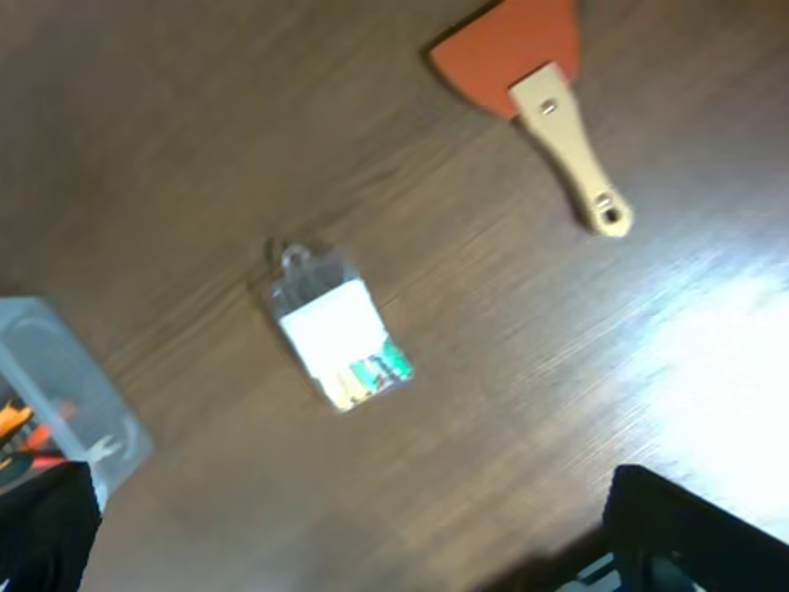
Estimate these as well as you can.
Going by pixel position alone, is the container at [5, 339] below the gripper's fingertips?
no

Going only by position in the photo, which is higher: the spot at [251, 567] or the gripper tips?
the gripper tips

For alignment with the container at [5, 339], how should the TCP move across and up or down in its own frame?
left: 232 millimeters; down: 105 millimeters

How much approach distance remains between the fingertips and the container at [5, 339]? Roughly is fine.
about 240 millimeters

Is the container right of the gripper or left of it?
left

